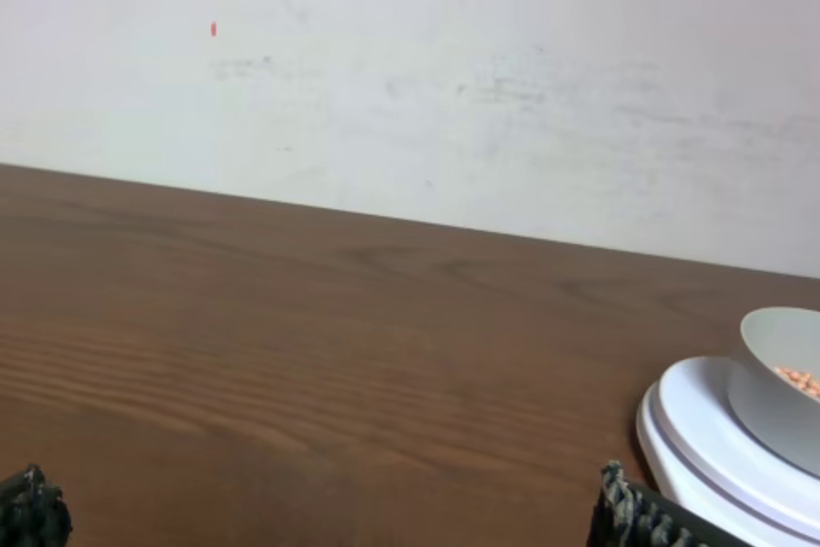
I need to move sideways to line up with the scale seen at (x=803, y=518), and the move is 233 mm right.
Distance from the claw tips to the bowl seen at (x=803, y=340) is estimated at 384 mm.
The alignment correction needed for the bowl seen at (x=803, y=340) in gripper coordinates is 292 mm right and 95 mm down.
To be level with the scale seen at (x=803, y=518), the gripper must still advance 132 mm.
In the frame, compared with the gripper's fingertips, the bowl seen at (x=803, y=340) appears higher.
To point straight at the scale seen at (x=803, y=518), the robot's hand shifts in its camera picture down.
